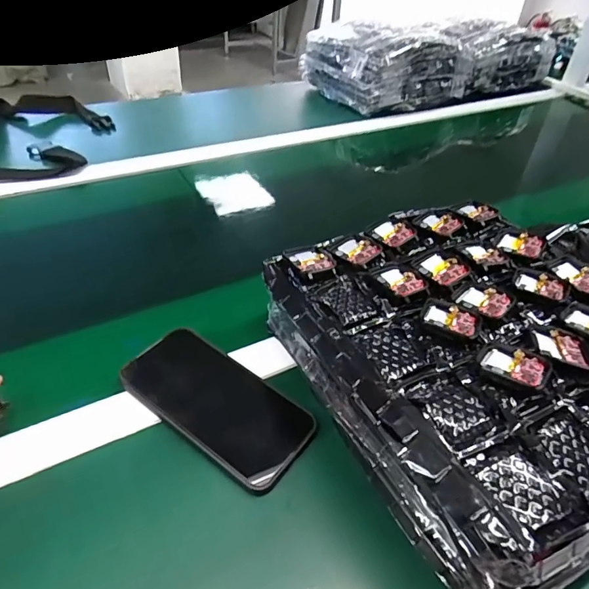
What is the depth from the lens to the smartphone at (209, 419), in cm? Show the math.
Edge pixels: (146, 349), (290, 466)
Real size across the line of sight ≈ 15.3 cm
Apparent size = √((290 - 146)² + (466 - 349)²) = 186 px
Focal length ≈ 460 px
Distance from the camera = focal length × real size / apparent size = 460 × 15.3 / 186 = 37.8 cm
